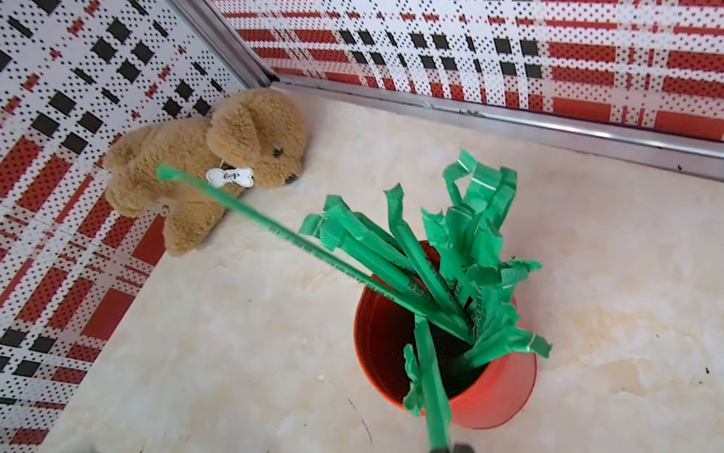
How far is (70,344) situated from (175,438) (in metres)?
0.250

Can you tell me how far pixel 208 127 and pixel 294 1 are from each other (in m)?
0.182

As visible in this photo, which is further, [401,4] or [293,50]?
[293,50]

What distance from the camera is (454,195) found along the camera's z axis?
0.238 metres

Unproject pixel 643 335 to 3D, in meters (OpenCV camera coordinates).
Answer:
(0.245, 0.088, 0.327)

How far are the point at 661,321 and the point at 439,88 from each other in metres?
0.384

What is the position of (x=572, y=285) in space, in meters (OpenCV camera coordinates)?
(0.201, 0.053, 0.372)

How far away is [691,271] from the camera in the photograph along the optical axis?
328 millimetres

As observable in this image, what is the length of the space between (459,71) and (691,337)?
37.8 cm

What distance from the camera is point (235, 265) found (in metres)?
0.583

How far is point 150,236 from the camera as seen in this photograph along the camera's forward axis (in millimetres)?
709

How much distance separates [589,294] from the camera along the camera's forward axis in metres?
0.362

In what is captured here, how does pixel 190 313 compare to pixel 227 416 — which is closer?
pixel 227 416

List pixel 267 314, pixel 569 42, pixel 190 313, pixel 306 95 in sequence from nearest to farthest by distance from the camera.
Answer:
pixel 569 42
pixel 267 314
pixel 190 313
pixel 306 95

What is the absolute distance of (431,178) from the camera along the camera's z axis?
0.502 m

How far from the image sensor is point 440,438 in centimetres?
13.4

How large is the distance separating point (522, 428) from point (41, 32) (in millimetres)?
646

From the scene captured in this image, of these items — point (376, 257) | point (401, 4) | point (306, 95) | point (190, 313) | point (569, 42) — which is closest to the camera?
point (376, 257)

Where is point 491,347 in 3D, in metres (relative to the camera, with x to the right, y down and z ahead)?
(0.069, 0.059, 0.212)

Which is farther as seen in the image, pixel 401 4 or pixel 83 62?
pixel 83 62

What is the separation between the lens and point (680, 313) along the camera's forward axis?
0.320 m

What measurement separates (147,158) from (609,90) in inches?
20.77

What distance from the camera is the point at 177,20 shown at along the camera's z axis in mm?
662
